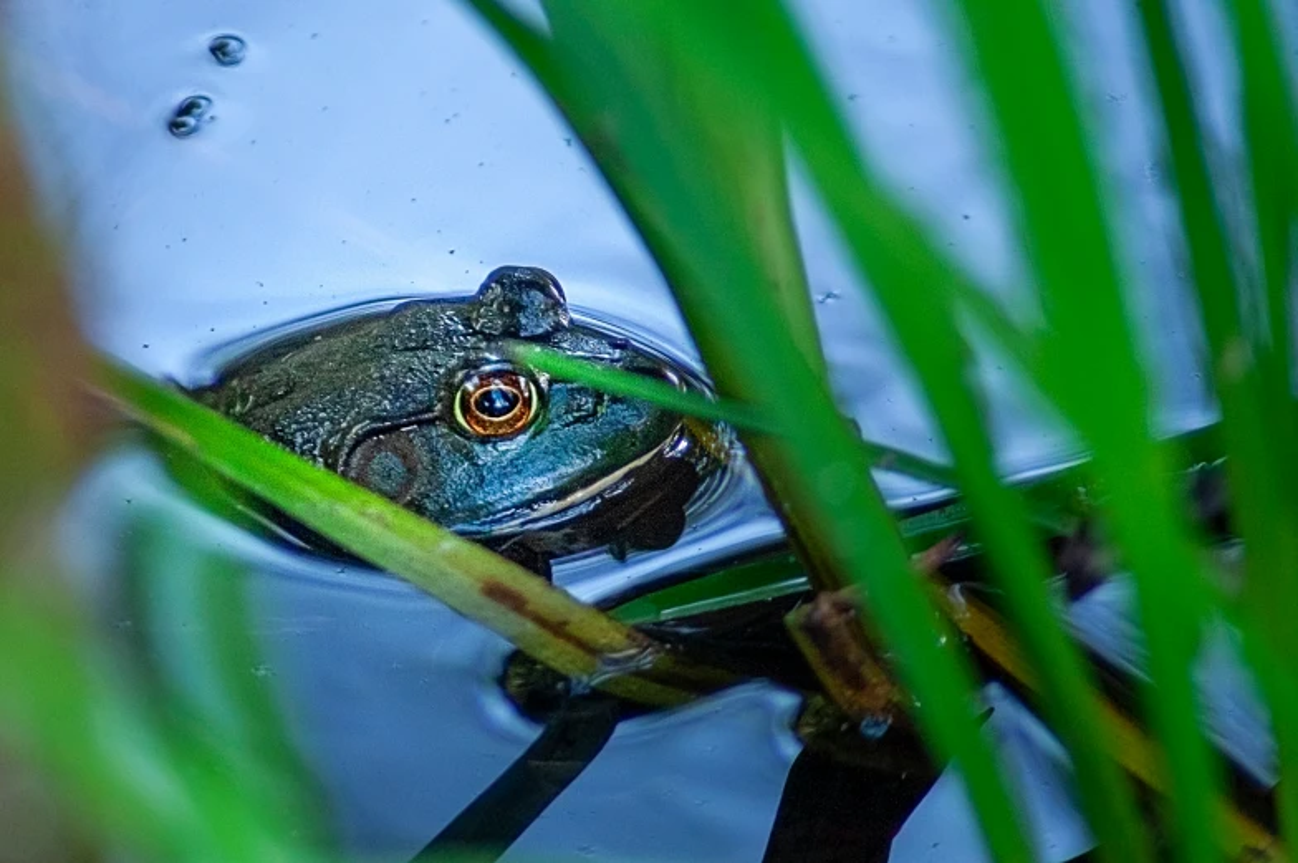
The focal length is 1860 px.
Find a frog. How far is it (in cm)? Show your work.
Pixel: (482, 419)
Opposite edges: (224, 365), (721, 469)
Apparent span = sqrt((721 - 224)^2 + (469 - 365)^2) = 508 px
True span ≈ 6.4 cm
Depth = focal length * true span / apparent span = 1860 * 6.4 / 508 = 23.4 cm
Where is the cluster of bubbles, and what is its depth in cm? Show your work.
Pixel: (199, 101)
Opposite edges: (176, 136), (237, 37)
Apparent span = sqrt((237 - 176)^2 + (136 - 37)^2) = 116 px
True span ≈ 1.6 cm
Depth = focal length * true span / apparent span = 1860 * 1.6 / 116 = 25.7 cm
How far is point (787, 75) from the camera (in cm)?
12.4
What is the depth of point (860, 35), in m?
0.253
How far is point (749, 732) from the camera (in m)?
0.190
